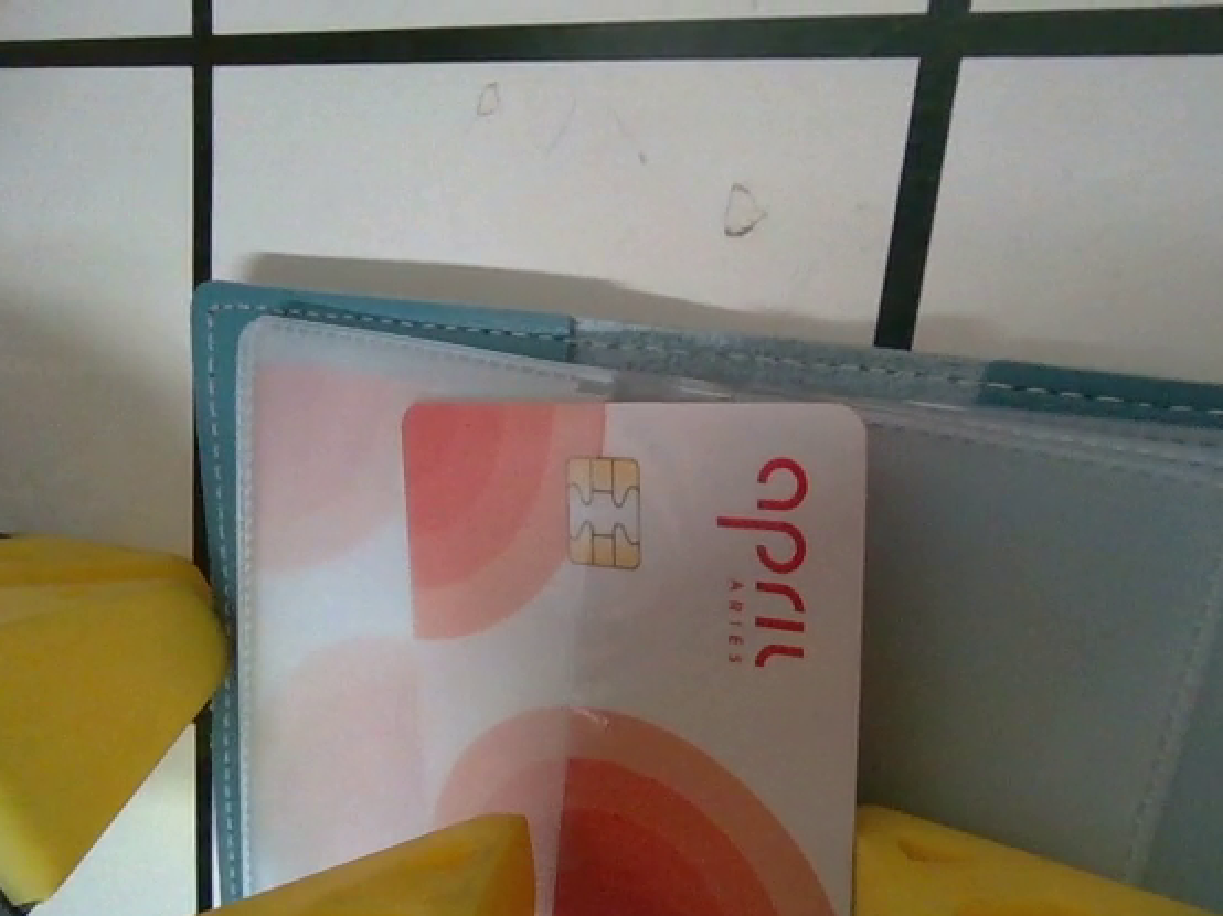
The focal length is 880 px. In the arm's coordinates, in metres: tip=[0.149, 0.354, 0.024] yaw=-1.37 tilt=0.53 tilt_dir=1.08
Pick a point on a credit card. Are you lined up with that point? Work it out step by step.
Credit card: at (658, 663)
Spot straight below the gripper: (676, 860)
Error right in the picture ≈ 0.001 m
Error up in the picture ≈ 0.023 m
Picture right, in the arm's axes = (cos(yaw), sin(yaw)) = (cos(-1.37), sin(-1.37)) = (0.199, -0.980)
Picture up, in the arm's axes = (-sin(yaw), cos(yaw)) = (0.980, 0.199)
Move = error right · picture right + error up · picture up = 0.001 · (0.199, -0.980) + 0.023 · (0.980, 0.199) = (0.023, 0.004) m
Target = tip + move = (0.149, 0.354) + (0.023, 0.004) = (0.172, 0.358) m
Distance to move = √(0.023² + 0.004²) = 0.023 m
Lined up (within 0.02 m)? 0.023 ≥ 0.02, so no
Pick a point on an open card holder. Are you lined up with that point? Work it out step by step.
Open card holder: at (1056, 619)
Spot straight below the gripper: (676, 860)
Error right in the picture ≈ 0.035 m
Error up in the picture ≈ 0.028 m
Picture right, in the arm's axes = (cos(yaw), sin(yaw)) = (cos(-1.37), sin(-1.37)) = (0.199, -0.980)
Picture up, in the arm's axes = (-sin(yaw), cos(yaw)) = (0.980, 0.199)
Move = error right · picture right + error up · picture up = 0.035 · (0.199, -0.980) + 0.028 · (0.980, 0.199) = (0.034, -0.029) m
Target = tip + move = (0.149, 0.354) + (0.034, -0.029) = (0.183, 0.325) m
Distance to move = √(0.034² + (-0.029)²) = 0.045 m
Lined up (within 0.02 m)? 0.045 ≥ 0.02, so no
